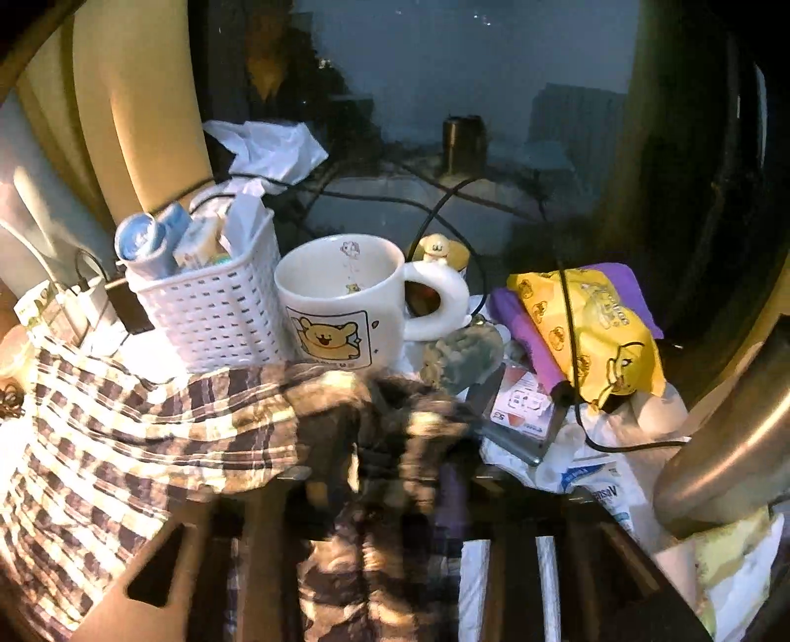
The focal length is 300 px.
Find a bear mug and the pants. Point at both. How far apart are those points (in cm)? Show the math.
Bear mug: at (346, 301), depth: about 18.8 cm
Pants: at (148, 420), depth: about 18.1 cm
Difference in the image plane: about 19.1 cm
Depth difference = 18.8 - 18.1 = 0.7 cm
Total distance = sqrt(difference in the image plane^2 + depth difference^2) = sqrt(19.1^2 + 0.7^2) = 19.1 cm
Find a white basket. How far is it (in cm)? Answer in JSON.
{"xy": [213, 306], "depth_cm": 17.0}
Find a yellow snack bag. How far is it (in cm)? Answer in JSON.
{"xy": [588, 331], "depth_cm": 17.9}
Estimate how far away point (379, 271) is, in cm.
24.1
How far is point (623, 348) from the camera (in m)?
0.163
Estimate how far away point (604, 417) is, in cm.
19.1
